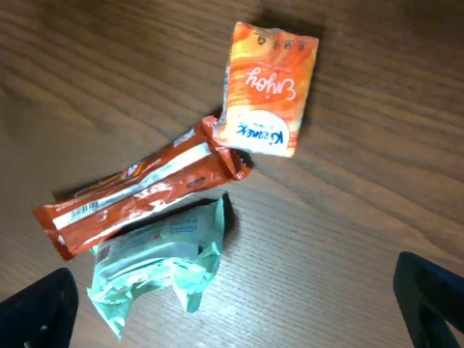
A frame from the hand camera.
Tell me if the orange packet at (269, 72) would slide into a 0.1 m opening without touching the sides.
Yes.

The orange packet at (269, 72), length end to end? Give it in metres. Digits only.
0.075

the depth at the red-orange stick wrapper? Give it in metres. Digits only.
0.217

